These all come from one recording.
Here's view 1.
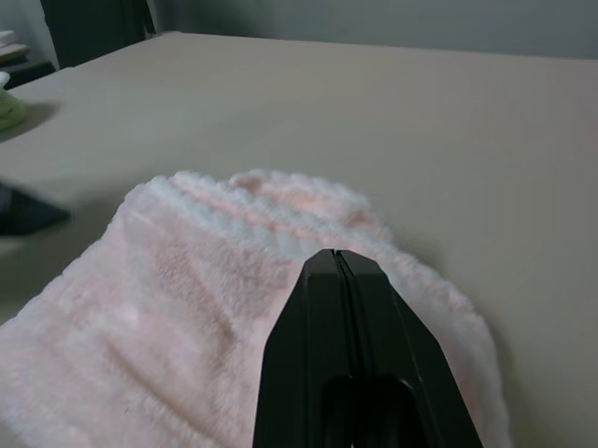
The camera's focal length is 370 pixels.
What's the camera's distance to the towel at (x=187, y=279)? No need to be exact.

around 12 centimeters

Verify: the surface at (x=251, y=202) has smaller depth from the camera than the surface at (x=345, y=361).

no

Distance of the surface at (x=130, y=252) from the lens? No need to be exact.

around 14 centimeters

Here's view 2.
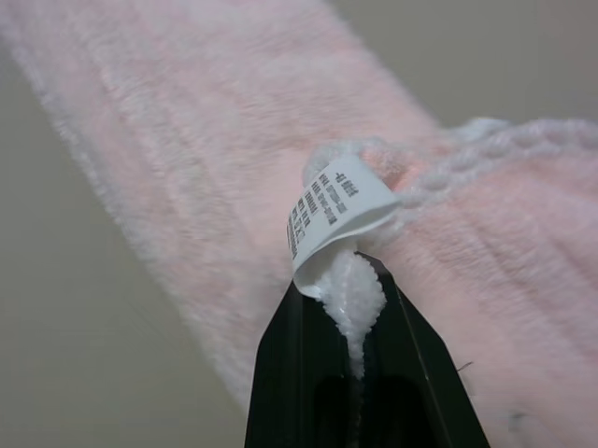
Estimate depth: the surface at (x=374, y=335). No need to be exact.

around 6 centimeters

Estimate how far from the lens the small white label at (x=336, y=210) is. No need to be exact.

around 7 centimeters

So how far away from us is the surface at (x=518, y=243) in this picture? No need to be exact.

around 10 centimeters

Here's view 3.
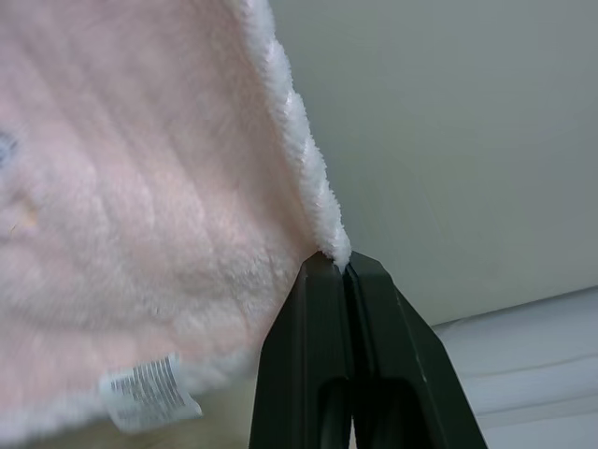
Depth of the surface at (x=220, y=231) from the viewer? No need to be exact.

around 10 centimeters

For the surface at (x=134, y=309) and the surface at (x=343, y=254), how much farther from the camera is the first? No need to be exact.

around 2 centimeters

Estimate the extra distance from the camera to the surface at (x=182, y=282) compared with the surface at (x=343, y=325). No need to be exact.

around 3 centimeters

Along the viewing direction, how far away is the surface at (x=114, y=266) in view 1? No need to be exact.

around 14 centimeters

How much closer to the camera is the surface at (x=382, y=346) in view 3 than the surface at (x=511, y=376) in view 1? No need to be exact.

7 centimeters

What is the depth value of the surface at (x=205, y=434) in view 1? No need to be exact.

around 11 centimeters

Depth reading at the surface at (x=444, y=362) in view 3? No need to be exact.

around 7 centimeters

